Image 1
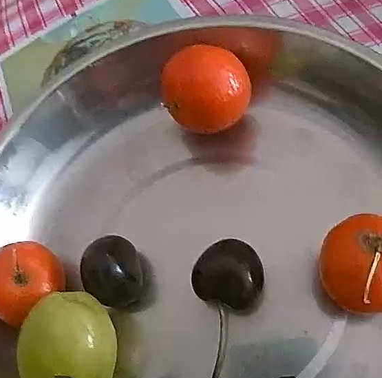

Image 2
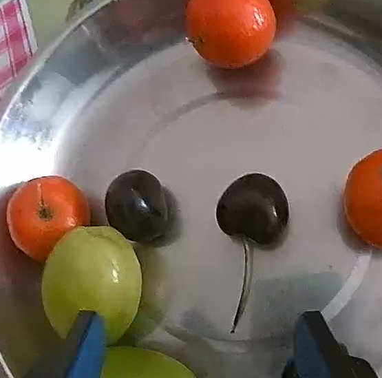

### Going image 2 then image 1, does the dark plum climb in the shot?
no

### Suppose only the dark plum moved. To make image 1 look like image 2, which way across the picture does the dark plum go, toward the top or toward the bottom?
toward the top

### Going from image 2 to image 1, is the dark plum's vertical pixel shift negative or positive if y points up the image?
negative

